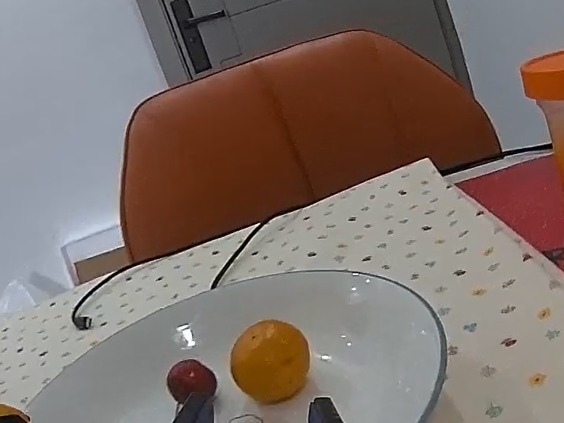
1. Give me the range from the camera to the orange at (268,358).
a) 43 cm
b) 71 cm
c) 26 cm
c
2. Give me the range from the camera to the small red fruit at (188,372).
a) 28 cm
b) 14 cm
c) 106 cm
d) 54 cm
a
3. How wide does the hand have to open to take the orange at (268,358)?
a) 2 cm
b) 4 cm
b
